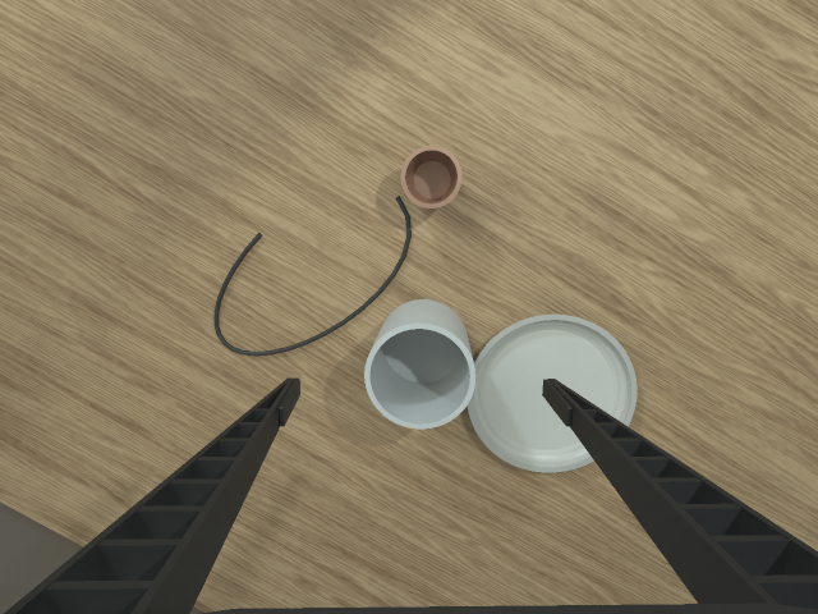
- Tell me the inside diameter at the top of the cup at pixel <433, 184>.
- 4.1 cm
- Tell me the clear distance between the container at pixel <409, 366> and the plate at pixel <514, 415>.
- 0.7 cm
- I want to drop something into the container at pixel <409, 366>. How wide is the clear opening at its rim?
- 7.7 cm
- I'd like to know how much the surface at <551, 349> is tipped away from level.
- 0°
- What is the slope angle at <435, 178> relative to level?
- 0°
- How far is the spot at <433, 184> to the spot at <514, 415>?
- 23.2 cm
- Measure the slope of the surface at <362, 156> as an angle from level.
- 0°
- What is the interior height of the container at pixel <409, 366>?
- 9.0 cm
